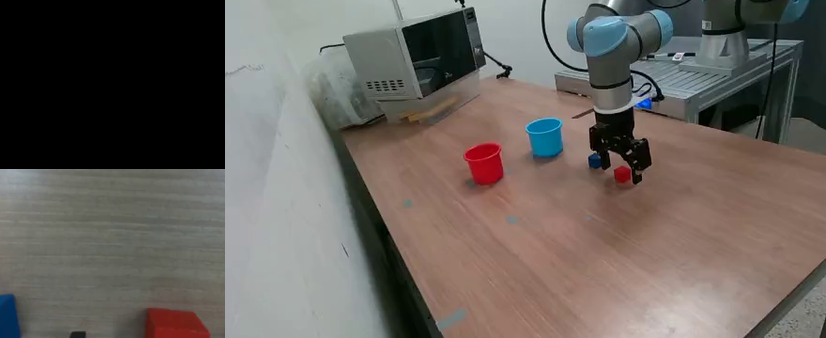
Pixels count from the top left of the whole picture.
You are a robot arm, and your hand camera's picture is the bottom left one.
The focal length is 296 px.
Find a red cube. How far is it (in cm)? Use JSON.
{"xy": [176, 330], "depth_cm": 13.3}
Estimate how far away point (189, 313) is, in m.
0.15
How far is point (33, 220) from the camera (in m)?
0.15
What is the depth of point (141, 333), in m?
0.16
